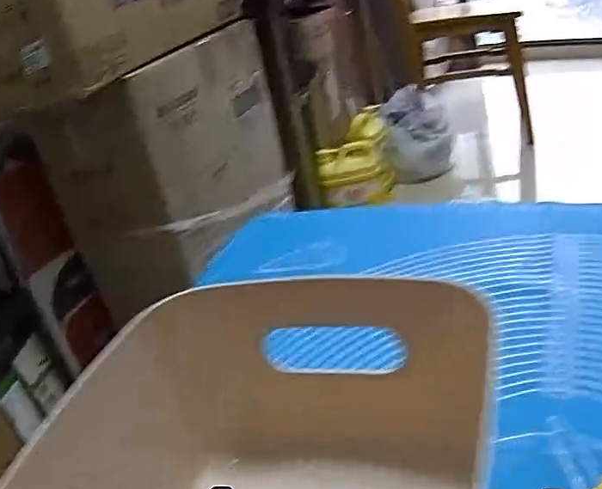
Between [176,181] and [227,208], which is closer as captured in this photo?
[176,181]

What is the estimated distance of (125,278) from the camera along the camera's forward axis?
115.3cm

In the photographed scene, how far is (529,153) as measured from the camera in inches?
75.37

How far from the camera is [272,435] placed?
0.386 m

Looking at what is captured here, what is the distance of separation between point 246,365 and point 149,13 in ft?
2.547

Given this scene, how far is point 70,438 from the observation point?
0.975ft

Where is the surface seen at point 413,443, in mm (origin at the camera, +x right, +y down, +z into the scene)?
(63, 112, 350)

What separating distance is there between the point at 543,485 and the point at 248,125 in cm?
100.6

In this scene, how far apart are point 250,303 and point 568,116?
6.974 ft

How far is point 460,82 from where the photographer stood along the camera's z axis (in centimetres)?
262.0

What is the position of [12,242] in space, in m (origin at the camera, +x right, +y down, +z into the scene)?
(-0.520, -0.020, 1.079)

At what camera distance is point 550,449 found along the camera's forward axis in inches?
13.44

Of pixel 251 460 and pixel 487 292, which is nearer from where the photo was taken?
pixel 251 460

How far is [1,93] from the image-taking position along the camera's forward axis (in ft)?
3.010

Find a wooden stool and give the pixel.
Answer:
(474,42)

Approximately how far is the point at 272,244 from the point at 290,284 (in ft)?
1.056

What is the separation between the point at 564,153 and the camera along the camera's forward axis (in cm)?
188.1

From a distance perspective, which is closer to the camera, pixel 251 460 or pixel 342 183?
pixel 251 460
